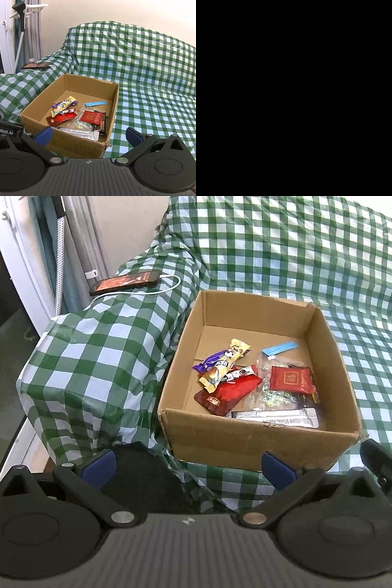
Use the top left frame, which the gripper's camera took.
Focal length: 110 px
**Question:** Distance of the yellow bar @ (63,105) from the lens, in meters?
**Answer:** 0.435 meters

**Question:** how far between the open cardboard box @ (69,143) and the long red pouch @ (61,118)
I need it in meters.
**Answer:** 0.147 meters

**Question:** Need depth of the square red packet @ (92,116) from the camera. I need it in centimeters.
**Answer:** 41.2 centimeters

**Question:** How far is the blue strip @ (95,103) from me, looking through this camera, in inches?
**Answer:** 20.4 inches

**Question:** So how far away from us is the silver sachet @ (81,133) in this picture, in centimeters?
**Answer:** 36.6 centimeters

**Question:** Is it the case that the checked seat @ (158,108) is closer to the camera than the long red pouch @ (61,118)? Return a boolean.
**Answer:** false

